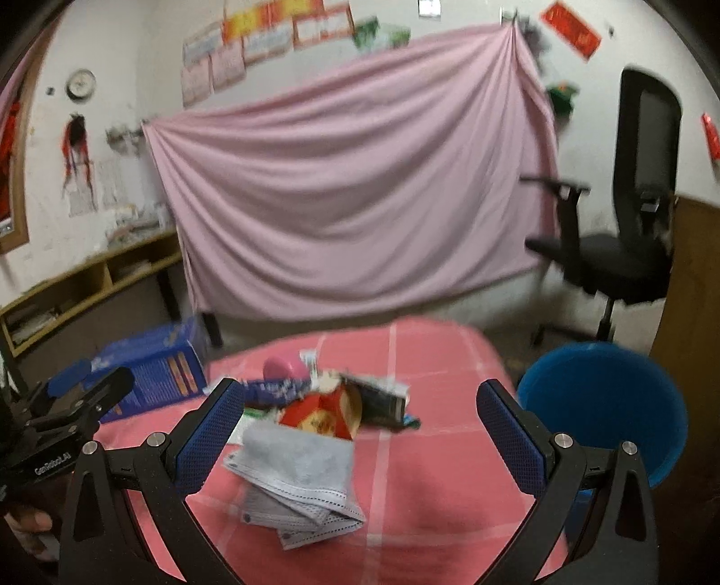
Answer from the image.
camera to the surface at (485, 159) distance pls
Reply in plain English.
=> The distance from the camera to the surface at (485, 159) comes out to 87.5cm.
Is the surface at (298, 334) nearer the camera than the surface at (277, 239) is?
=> No.
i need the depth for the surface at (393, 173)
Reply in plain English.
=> The surface at (393, 173) lies at roughly 94.3cm from the camera.
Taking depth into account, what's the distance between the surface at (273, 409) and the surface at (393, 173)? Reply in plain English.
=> Taking depth into account, the surface at (273, 409) and the surface at (393, 173) are 93.8cm apart.
